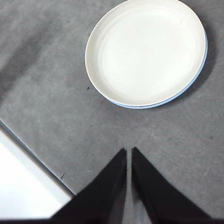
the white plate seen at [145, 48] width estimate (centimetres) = 20
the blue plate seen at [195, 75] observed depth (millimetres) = 342
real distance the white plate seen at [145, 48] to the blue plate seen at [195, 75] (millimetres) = 111
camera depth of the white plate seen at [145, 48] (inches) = 16
